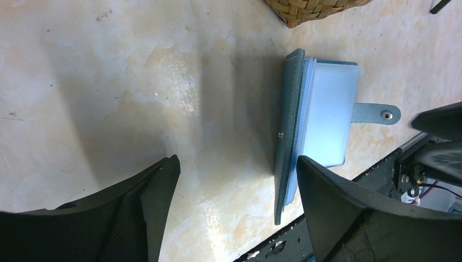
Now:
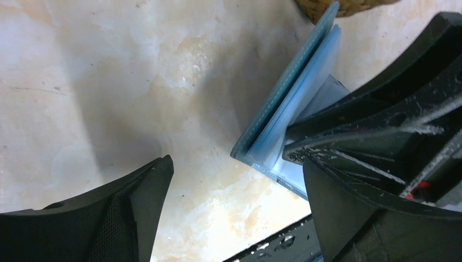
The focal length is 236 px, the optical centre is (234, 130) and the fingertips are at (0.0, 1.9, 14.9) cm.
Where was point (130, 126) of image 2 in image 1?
[100, 147]
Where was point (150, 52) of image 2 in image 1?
[117, 67]
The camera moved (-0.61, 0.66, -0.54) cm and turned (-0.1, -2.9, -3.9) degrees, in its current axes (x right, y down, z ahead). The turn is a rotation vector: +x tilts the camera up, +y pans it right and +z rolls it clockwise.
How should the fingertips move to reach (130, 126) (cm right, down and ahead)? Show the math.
In image 1: (100, 147)
Lens distortion: small, but the point shifts too little to triangulate reliably
Depth by eye ~ 13.7 cm
Right of the camera = (x - centre x) * depth / focal length = (130 - 234) * 13.7 / 236 = -6.0 cm
Down from the camera = (y - centre y) * depth / focal length = (126 - 130) * 13.7 / 236 = -0.2 cm
Offset = (right, down, depth) - fingertips = (-6.0, -0.2, 13.7) - (0.0, 1.9, 14.9) = (-6.0, -2.1, -1.2) cm
Would the fingertips close on that exact spot? no
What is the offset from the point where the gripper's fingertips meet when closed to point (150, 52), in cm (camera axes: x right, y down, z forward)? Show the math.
In image 1: (117, 67)
Lens distortion: small
With the camera's turn undone = (117, 67) rotated by (0.1, 2.9, 3.9) degrees = (136, 61)
Disparity in x = 136 - 150 = -14 px
Pixels from centre = 136 - 234 = -98 px
Depth = (focal length * move right - pixels from centre * move ahead) / disparity = (236 * (-0.61) - (-98) * (-0.54)) / (-14) = (-143.96 - 52.92) / (-14) = -196.88 / (-14) = 14.1 cm
Right of the camera = (x - centre x) * depth / focal length = (150 - 234) * 14.1 / 236 = -5.0 cm
Down from the camera = (y - centre y) * depth / focal length = (52 - 130) * 14.1 / 236 = -4.7 cm
Offset = (right, down, depth) - fingertips = (-5.0, -4.7, 14.1) - (0.0, 1.9, 14.9) = (-5.0, -6.6, -0.8) cm
Would the fingertips close on that exact spot? no
